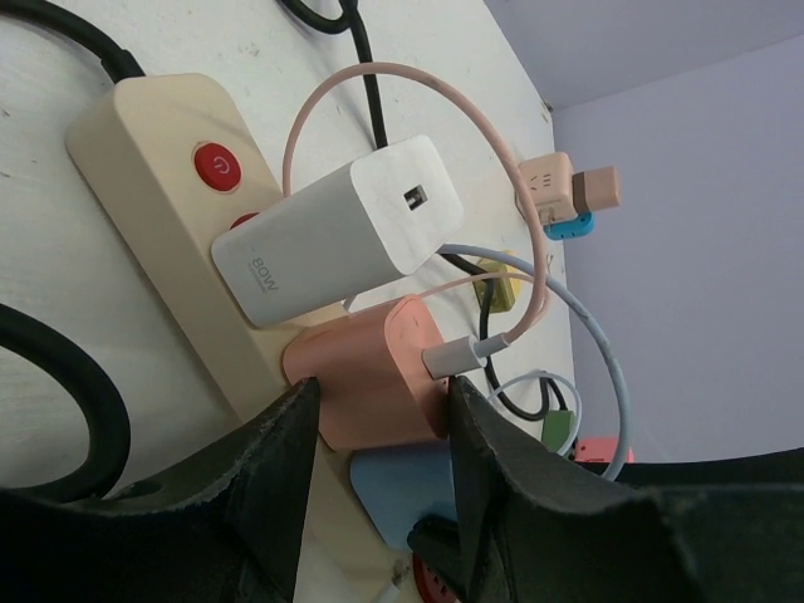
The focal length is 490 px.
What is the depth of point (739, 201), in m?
0.664
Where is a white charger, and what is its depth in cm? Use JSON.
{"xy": [333, 231], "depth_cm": 11.9}
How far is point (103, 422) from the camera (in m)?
0.126
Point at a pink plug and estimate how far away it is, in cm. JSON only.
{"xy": [371, 364], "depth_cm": 13.5}
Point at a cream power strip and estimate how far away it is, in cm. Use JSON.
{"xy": [132, 151], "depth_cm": 13.3}
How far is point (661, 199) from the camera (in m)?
0.713
